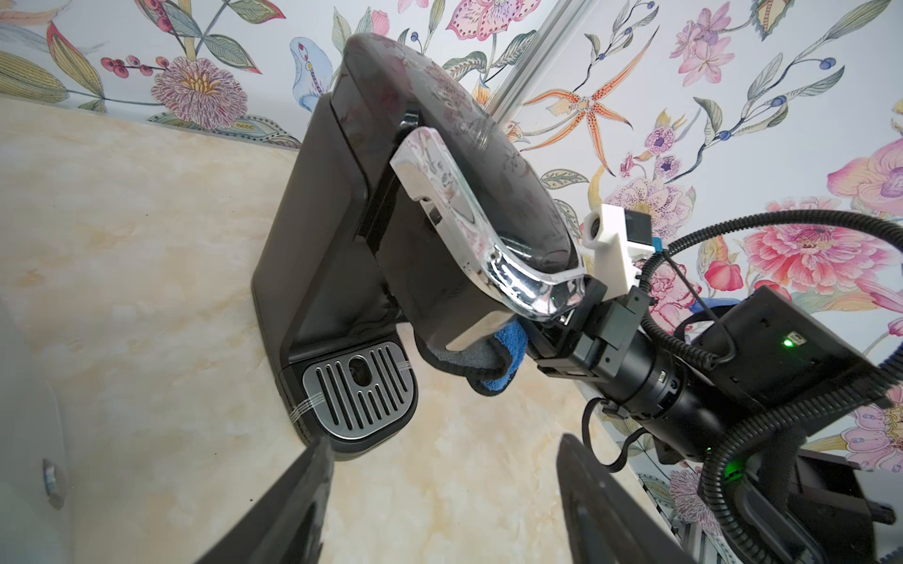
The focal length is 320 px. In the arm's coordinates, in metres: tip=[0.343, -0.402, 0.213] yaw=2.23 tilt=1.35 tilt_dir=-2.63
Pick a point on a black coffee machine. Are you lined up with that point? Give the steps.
Black coffee machine: at (342, 220)
Going straight down, the gripper lands at: (273, 558)
Error right in the image ≈ -0.051 m (as if seen from straight overhead; perspective puts the point's pixel right of the landing spot)
Error up in the image ≈ 0.109 m
Image right, in the arm's axes = (cos(yaw), sin(yaw)) = (cos(2.23), sin(2.23)) = (-0.612, 0.790)
Image up, in the arm's axes = (-sin(yaw), cos(yaw)) = (-0.790, -0.612)
Move = error right · image right + error up · image up = -0.051 · (-0.612, 0.790) + 0.109 · (-0.790, -0.612) = (-0.055, -0.107) m
Target = tip + move = (0.343, -0.402) + (-0.055, -0.107) = (0.288, -0.509) m
Length of the move = √((-0.055)² + (-0.107)²) = 0.120 m
Lined up (within 0.02 m)? 0.120 ≥ 0.02, so no
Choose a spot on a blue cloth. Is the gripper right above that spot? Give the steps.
Blue cloth: at (493, 363)
Going straight down, the gripper lands at: (273, 558)
Error right in the image ≈ 0.077 m
Error up in the image ≈ 0.088 m
Image right, in the arm's axes = (cos(yaw), sin(yaw)) = (cos(2.23), sin(2.23)) = (-0.612, 0.790)
Image up, in the arm's axes = (-sin(yaw), cos(yaw)) = (-0.790, -0.612)
Move = error right · image right + error up · image up = 0.077 · (-0.612, 0.790) + 0.088 · (-0.790, -0.612) = (-0.117, 0.007) m
Target = tip + move = (0.343, -0.402) + (-0.117, 0.007) = (0.226, -0.395) m
Length of the move = √((-0.117)² + 0.007²) = 0.117 m
Lined up (within 0.02 m)? 0.117 ≥ 0.02, so no
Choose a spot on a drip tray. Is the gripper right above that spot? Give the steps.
Drip tray: at (359, 390)
Going straight down, the gripper lands at: (273, 558)
Error right in the image ≈ 0.022 m
Error up in the image ≈ 0.103 m
Image right, in the arm's axes = (cos(yaw), sin(yaw)) = (cos(2.23), sin(2.23)) = (-0.612, 0.790)
Image up, in the arm's axes = (-sin(yaw), cos(yaw)) = (-0.790, -0.612)
Move = error right · image right + error up · image up = 0.022 · (-0.612, 0.790) + 0.103 · (-0.790, -0.612) = (-0.095, -0.046) m
Target = tip + move = (0.343, -0.402) + (-0.095, -0.046) = (0.248, -0.448) m
Length of the move = √((-0.095)² + (-0.046)²) = 0.106 m
Lined up (within 0.02 m)? 0.106 ≥ 0.02, so no
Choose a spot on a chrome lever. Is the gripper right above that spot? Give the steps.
Chrome lever: at (488, 245)
Going straight down, the gripper lands at: (273, 558)
Error right in the image ≈ -0.003 m
Error up in the image ≈ 0.059 m
Image right, in the arm's axes = (cos(yaw), sin(yaw)) = (cos(2.23), sin(2.23)) = (-0.612, 0.790)
Image up, in the arm's axes = (-sin(yaw), cos(yaw)) = (-0.790, -0.612)
Move = error right · image right + error up · image up = -0.003 · (-0.612, 0.790) + 0.059 · (-0.790, -0.612) = (-0.045, -0.038) m
Target = tip + move = (0.343, -0.402) + (-0.045, -0.038) = (0.298, -0.440) m
Length of the move = √((-0.045)² + (-0.038)²) = 0.059 m
Lined up (within 0.02 m)? 0.059 ≥ 0.02, so no
